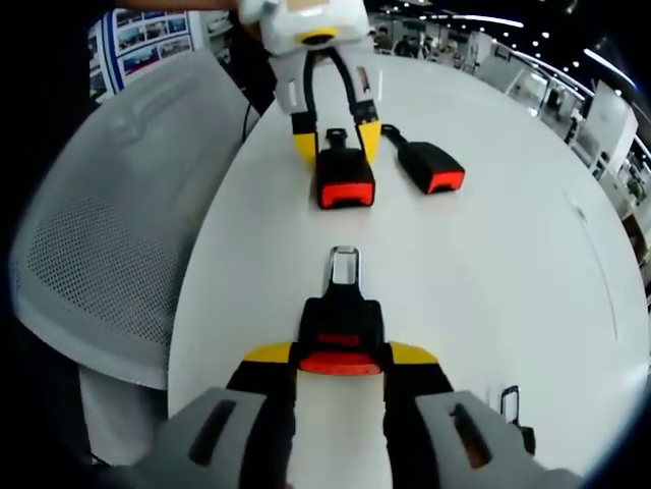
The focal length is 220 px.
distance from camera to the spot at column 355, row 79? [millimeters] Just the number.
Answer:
143
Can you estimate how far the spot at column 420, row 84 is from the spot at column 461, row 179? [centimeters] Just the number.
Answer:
54.4
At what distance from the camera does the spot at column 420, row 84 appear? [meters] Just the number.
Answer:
0.476
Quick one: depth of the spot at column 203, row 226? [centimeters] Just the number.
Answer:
18.7
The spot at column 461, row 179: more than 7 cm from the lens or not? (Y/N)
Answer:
Y
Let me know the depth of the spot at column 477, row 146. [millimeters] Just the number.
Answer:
261
